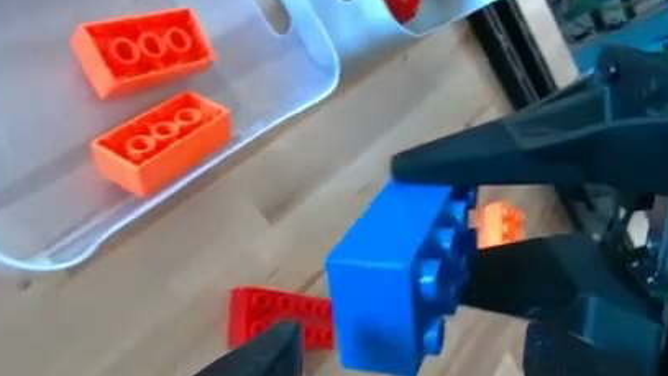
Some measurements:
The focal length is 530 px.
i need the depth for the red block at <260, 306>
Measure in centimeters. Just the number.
30.4
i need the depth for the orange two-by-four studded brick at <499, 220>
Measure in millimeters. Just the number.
482
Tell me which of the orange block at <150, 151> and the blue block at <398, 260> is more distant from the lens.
orange block
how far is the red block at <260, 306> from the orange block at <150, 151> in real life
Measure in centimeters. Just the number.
10.1
